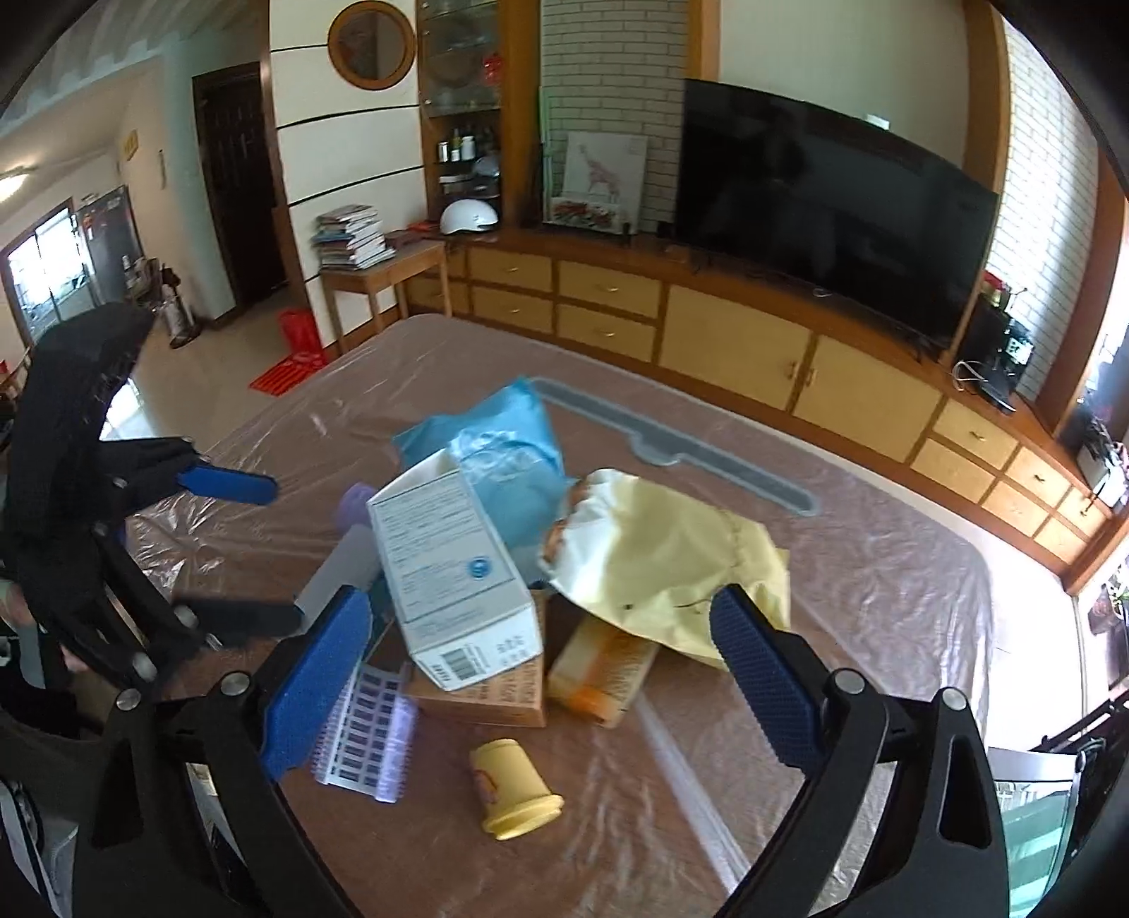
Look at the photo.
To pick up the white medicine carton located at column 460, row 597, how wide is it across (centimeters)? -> I'd say 4.7 cm.
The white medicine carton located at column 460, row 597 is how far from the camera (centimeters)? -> The white medicine carton located at column 460, row 597 sits about 14.8 cm away.
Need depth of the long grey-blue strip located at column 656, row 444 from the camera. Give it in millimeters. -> Approximately 331 mm.
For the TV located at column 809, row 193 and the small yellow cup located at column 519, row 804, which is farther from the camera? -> The TV is further.
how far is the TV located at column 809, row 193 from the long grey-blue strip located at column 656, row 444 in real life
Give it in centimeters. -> About 148.5 cm.
